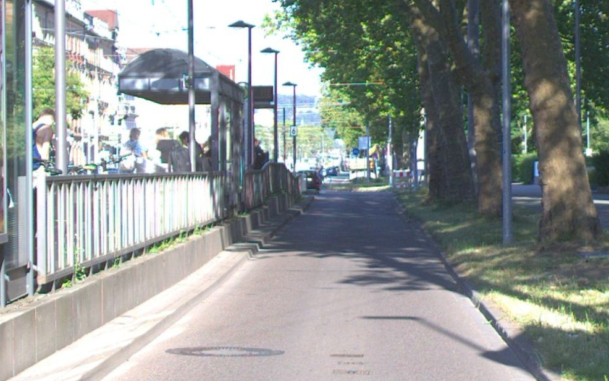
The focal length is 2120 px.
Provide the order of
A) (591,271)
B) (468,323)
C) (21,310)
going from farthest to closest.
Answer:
(591,271) → (468,323) → (21,310)

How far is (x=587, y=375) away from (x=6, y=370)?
439 centimetres

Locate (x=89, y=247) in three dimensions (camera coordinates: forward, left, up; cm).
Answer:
(1857, 188, -50)

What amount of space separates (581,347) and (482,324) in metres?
4.83

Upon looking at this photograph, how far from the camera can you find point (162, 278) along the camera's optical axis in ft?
76.4

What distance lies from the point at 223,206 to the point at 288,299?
28.0 feet

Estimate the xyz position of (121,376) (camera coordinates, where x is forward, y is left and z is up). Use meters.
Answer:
(16.02, 1.38, -1.39)

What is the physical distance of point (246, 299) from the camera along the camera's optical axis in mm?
25926

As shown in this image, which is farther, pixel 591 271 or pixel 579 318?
pixel 591 271

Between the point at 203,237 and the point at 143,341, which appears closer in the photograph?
the point at 143,341

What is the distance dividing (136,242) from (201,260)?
633cm

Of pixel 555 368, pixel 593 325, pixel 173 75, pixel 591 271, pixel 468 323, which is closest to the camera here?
pixel 555 368

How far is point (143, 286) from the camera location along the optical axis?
21532 millimetres

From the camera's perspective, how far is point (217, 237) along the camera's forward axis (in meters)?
30.8

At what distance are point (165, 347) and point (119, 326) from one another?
0.72 metres

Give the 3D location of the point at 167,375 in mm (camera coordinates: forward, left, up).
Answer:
(16157, 1045, -1399)

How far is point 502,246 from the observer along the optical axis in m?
35.3

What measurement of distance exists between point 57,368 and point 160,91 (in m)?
25.3

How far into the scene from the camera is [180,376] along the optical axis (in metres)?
16.1

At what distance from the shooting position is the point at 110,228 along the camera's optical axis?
20106 mm

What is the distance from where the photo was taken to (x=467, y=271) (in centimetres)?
3268

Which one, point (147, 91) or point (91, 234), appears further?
point (147, 91)

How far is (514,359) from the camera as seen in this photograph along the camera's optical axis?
18.3 metres
